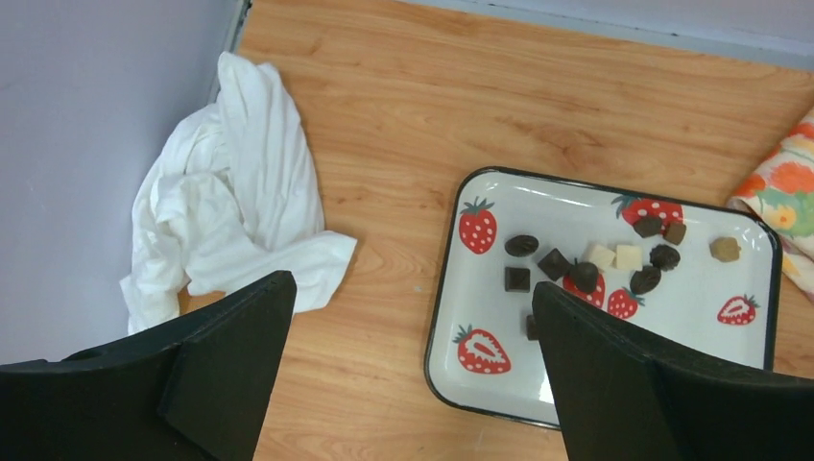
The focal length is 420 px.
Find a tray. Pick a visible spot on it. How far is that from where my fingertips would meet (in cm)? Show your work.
Where the fingertips would meet: pixel (412, 286), depth ≈ 14.9 cm
Tray: pixel (480, 288), depth ≈ 46.3 cm
Forward = object depth − fingertip depth = 46.3 − 14.9 = 31.4 cm
Right of the fingertips ≈ 7.5 cm
Down from the fingertips ≈ 4.2 cm
Straight-line distance = √(forward² + right² + down²) = √(31.4² + 7.5² + 4.2²) = 32.6 cm
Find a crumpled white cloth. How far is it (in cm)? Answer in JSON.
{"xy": [230, 221], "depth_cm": 44.1}
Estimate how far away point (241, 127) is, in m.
0.47
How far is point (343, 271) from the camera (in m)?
0.45
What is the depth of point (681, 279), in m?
0.45
